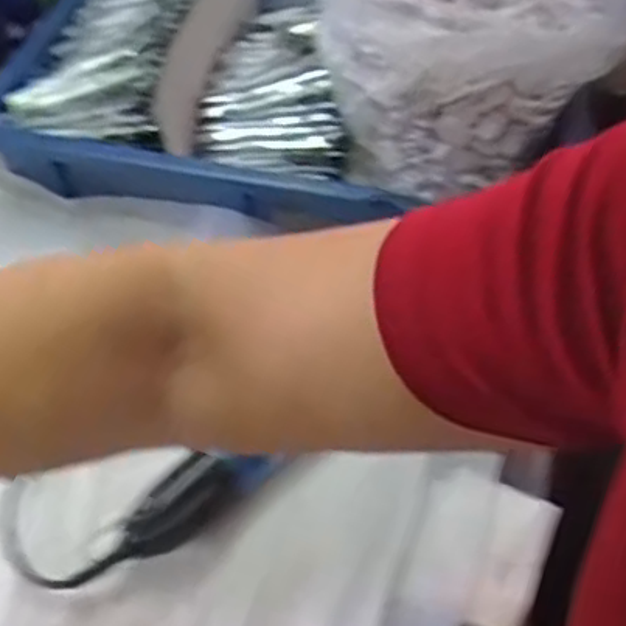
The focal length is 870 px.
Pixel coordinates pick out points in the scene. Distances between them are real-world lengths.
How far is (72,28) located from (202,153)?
170 millimetres

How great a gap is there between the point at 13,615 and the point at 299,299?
0.277 m

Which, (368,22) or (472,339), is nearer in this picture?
(472,339)

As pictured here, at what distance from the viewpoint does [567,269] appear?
0.261 meters

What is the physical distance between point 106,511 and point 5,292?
0.223 metres

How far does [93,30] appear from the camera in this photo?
722mm

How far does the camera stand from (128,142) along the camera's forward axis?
0.612 meters

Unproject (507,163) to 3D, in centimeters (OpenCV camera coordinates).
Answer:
(13.4, -10.3, 60.1)

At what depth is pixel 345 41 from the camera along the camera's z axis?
603 millimetres

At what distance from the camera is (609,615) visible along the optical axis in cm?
30.0

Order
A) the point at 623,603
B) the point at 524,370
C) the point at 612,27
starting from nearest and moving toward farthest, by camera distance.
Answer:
the point at 524,370 < the point at 623,603 < the point at 612,27

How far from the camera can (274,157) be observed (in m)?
0.669

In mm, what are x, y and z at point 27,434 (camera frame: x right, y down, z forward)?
(-110, 47, 335)

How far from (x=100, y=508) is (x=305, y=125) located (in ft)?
1.087

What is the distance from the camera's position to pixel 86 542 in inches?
19.18

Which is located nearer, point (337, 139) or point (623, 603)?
point (623, 603)

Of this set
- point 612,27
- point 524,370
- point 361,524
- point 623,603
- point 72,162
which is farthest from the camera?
point 72,162

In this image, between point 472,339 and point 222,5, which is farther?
point 222,5

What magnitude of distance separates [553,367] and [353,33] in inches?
15.31

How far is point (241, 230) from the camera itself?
0.643 metres

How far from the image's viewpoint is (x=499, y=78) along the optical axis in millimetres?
550

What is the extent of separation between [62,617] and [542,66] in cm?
43.0

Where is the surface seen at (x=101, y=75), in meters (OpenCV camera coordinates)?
(-0.163, -0.183, 0.665)
